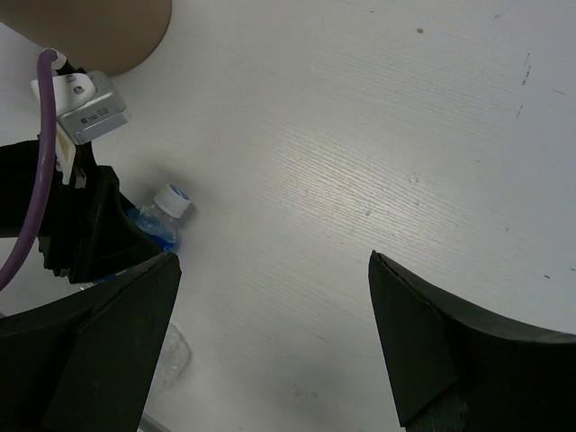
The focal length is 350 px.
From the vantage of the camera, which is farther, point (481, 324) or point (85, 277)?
point (85, 277)

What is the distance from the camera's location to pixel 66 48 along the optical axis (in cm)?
36.1

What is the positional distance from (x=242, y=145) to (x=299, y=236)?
0.382 ft

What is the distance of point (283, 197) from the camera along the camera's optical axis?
0.364m

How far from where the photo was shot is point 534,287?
0.309 m

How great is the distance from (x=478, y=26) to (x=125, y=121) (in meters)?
0.345

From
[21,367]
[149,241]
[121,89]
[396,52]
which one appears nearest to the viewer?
[21,367]

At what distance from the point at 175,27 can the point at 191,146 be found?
151 mm

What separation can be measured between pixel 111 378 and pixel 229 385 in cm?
28.5

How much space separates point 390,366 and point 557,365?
7.8 cm

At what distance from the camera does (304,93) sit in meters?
0.374

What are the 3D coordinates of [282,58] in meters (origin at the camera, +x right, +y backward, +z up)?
(-0.007, -0.384, 0.178)

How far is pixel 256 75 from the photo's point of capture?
1.271 ft

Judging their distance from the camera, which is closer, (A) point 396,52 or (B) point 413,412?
(B) point 413,412

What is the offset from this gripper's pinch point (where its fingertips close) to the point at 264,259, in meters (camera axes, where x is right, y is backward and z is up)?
(-0.018, -0.210, -0.022)

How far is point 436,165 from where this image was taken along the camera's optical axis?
0.339 meters

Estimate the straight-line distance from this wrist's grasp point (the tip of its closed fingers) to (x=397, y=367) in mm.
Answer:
63

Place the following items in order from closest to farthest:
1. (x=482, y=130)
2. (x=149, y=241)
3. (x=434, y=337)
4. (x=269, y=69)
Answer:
(x=434, y=337)
(x=149, y=241)
(x=482, y=130)
(x=269, y=69)

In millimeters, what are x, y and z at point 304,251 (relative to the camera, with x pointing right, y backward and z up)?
(16, -352, -30)

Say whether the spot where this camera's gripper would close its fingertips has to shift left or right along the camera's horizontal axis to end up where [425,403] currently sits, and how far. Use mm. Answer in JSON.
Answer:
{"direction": "right", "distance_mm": 42}

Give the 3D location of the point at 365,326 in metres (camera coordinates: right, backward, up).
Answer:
(0.073, -0.332, -0.099)

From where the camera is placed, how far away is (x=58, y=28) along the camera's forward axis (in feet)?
1.087

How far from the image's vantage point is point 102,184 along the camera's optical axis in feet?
0.814

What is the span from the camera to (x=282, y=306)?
350mm

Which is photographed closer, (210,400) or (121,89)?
(210,400)

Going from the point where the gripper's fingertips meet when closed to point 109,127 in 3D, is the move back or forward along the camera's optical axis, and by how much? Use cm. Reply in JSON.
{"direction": "forward", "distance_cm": 9.6}

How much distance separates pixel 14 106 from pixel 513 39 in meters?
0.580
